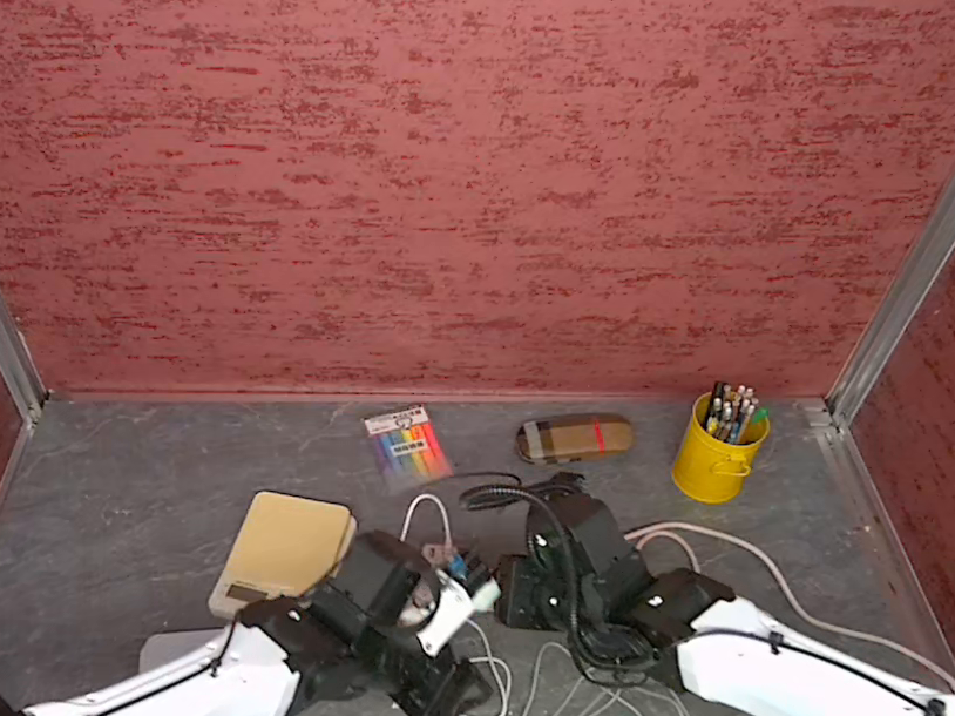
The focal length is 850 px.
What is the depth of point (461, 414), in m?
1.23
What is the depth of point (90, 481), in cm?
114.2
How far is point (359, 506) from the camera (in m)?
1.11
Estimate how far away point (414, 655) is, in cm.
73.5
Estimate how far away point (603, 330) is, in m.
1.16
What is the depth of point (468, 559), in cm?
74.4
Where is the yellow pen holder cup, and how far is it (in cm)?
(722, 434), 102.1 cm
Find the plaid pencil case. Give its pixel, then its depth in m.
(591, 436), 1.145 m
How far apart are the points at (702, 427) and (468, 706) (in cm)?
49.4
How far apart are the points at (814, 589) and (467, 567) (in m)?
0.54
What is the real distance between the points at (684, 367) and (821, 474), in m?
0.23
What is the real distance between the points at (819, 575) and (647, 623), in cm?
56.5
